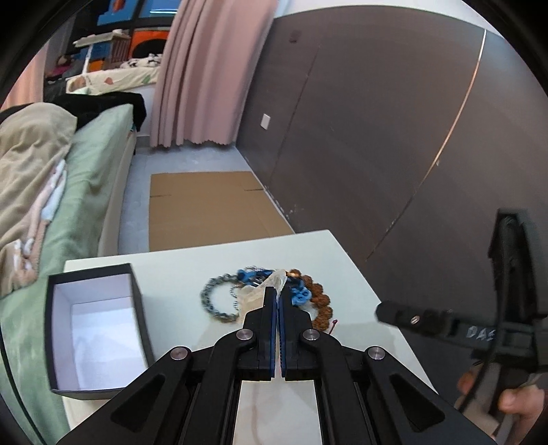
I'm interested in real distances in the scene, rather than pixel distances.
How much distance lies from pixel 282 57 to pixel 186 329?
1.411 m

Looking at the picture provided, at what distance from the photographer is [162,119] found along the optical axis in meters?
1.121

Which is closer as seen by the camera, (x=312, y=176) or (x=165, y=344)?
(x=165, y=344)

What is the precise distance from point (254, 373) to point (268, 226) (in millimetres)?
981

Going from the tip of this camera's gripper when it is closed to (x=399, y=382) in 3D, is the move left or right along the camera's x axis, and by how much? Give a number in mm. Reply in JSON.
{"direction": "right", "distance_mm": 43}

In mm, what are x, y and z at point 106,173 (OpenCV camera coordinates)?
(-510, -194, 461)

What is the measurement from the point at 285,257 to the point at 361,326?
0.148 meters

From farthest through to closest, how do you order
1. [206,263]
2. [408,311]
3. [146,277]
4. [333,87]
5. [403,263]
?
[333,87] > [403,263] > [206,263] > [146,277] > [408,311]

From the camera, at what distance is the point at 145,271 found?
0.730 feet

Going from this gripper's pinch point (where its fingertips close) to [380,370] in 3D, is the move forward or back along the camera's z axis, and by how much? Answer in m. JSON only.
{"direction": "back", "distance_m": 0.075}

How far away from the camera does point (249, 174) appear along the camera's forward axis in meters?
1.366

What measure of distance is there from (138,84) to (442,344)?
2.055 metres

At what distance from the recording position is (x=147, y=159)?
46.78 inches

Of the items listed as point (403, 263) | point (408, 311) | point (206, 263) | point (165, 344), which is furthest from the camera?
point (403, 263)

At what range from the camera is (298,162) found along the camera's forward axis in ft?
3.198

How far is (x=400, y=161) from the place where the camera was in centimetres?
53.8

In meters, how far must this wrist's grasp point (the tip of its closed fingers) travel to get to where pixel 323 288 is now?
0.174

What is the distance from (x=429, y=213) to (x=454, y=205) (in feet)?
0.278

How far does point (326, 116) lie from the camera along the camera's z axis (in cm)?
76.7

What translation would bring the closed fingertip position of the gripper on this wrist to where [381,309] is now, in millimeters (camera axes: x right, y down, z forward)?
(85, 23, 17)

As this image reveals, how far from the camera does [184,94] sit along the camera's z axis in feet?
3.487

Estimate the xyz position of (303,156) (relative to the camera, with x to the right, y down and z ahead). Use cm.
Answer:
(13.1, -38.2, 93.2)

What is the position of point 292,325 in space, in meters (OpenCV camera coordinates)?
(0.007, 0.038, 0.087)

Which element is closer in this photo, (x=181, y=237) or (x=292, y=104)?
(x=181, y=237)

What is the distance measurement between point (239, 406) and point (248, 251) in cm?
20.2

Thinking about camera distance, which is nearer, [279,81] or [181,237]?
[181,237]

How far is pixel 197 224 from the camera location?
0.914m
